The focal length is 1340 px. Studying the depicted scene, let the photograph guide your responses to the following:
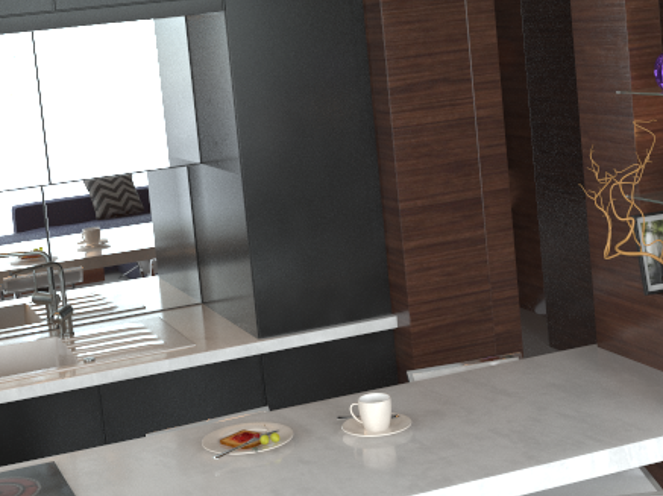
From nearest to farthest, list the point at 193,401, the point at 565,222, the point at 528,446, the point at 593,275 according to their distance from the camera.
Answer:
the point at 528,446 < the point at 593,275 < the point at 193,401 < the point at 565,222

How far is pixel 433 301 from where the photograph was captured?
15.1 feet

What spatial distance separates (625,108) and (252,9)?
51.6 inches

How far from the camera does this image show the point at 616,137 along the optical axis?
381 centimetres

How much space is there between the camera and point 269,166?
14.7 feet

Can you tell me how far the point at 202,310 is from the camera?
506 cm

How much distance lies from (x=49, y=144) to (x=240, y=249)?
776 mm

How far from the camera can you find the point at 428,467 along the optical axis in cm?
323

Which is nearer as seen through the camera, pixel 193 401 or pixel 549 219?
pixel 193 401

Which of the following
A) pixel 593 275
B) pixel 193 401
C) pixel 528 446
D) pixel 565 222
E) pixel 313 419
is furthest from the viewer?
pixel 565 222

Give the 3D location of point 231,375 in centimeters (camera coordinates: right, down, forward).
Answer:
(-34, 42, 453)

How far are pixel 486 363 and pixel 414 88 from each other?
3.14 feet

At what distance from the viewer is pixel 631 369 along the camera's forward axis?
152 inches

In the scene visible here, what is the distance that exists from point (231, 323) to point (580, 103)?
5.08 feet

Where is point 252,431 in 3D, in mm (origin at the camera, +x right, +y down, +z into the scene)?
(-209, 479, 3564)

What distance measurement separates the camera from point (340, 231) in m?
4.60

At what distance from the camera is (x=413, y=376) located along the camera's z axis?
4096mm

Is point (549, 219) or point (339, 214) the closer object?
point (339, 214)

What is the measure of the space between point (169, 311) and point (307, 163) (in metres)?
0.94

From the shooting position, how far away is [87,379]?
4315mm

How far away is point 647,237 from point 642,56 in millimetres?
501

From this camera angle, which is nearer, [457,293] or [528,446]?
[528,446]

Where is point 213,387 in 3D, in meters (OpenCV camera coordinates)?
(-0.40, 0.46, 4.51)
